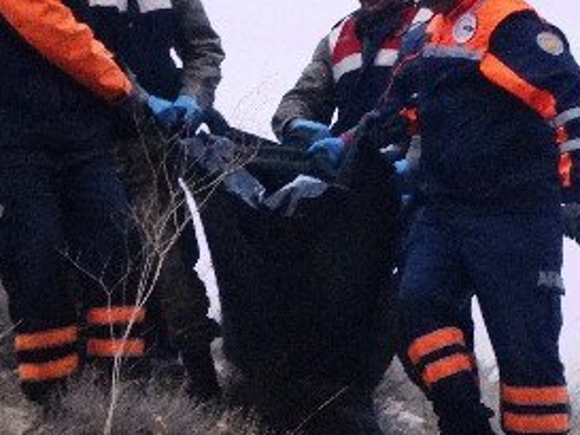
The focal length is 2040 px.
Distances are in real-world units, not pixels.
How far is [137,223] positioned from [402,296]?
0.93m

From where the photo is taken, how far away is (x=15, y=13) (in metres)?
6.47

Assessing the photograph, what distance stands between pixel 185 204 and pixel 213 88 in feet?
1.57

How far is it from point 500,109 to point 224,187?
1023 millimetres

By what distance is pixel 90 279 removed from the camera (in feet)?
22.1

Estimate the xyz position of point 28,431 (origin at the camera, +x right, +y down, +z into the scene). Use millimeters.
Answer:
(-835, 686, 6500)

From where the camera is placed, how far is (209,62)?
24.2ft

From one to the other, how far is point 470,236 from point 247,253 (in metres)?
0.87

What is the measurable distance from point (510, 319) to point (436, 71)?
2.75 ft

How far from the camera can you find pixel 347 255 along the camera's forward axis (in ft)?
23.0

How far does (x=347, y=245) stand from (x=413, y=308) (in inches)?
19.7

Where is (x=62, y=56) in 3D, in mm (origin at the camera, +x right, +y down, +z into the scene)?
(-727, -517, 6506)

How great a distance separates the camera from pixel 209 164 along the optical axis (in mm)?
6921

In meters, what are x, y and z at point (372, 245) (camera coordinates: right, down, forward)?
(0.29, 0.10, 7.04)

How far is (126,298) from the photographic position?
6.76 m

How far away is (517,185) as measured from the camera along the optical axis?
6.48 meters

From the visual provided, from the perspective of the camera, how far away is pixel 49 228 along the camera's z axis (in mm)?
6616

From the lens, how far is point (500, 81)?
21.1 feet
